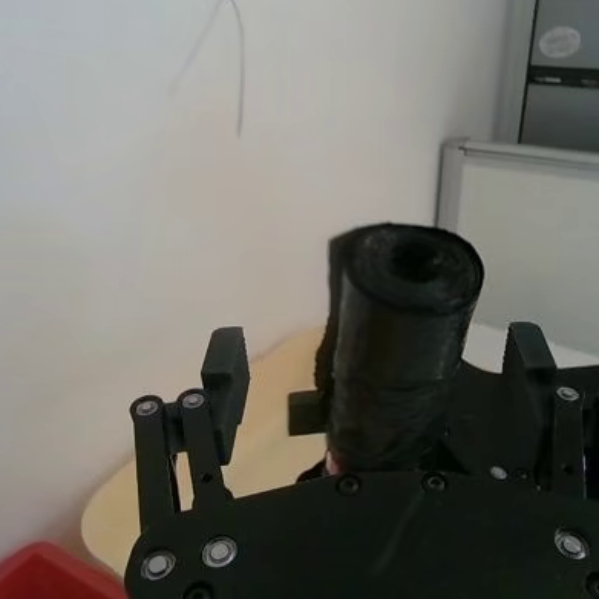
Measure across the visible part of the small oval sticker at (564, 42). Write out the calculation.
Real size ≈ 6.1 cm
Edges: (538, 42), (579, 42)
Apparent size = 579 − 538 = 41 px
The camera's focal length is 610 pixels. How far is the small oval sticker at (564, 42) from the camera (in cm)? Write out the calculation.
Depth = focal length × real size / apparent size = 610 × 6.1 / 41 = 90.8 cm
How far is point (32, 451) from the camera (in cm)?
40.5
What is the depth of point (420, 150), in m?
0.804
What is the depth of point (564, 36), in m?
0.920
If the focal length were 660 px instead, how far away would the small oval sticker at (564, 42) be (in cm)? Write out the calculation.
Depth = focal length × real size / apparent size = 660 × 6.1 / 41 = 98.2 cm
